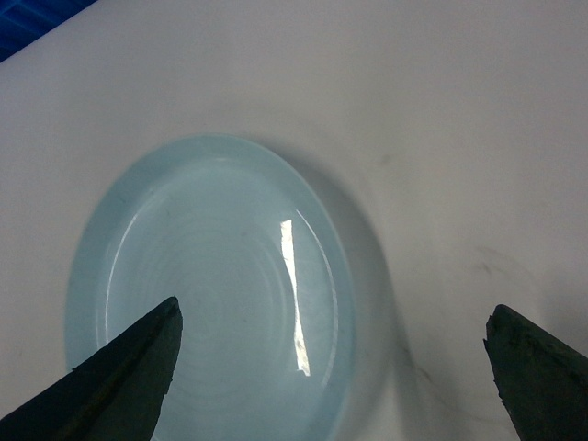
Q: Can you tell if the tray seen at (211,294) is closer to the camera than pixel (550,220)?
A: no
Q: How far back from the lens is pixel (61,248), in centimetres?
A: roughly 25.5 centimetres
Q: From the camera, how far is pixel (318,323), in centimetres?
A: roughly 16.2 centimetres
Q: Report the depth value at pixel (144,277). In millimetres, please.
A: roughly 214 millimetres
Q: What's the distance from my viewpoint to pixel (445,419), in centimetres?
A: roughly 13.9 centimetres
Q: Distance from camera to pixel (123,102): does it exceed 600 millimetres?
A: no
